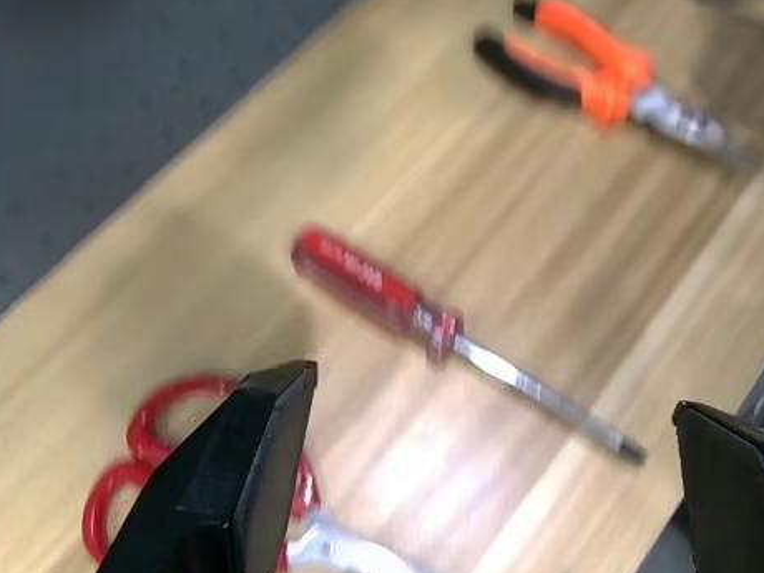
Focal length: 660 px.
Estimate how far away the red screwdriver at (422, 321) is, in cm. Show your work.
Actual span: about 18.1 cm
Opposite edges: (296, 238), (635, 462)
Span in pixels = sqrt((635 - 296)^2 + (462 - 238)^2) = 406 px
Distance from the camera = focal length * actual span / span in pixels = 660 * 18.1 / 406 = 29.4 cm
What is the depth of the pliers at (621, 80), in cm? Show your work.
Actual span: about 4.3 cm
Opposite edges: (596, 121), (640, 51)
Span in pixels = sqrt((640 - 596)^2 + (121 - 51)^2) = 83 px
Distance from the camera = focal length * actual span / span in pixels = 660 * 4.3 / 83 = 34.2 cm
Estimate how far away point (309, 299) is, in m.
0.31
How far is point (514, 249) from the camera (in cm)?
31.6
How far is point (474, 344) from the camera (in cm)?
29.5
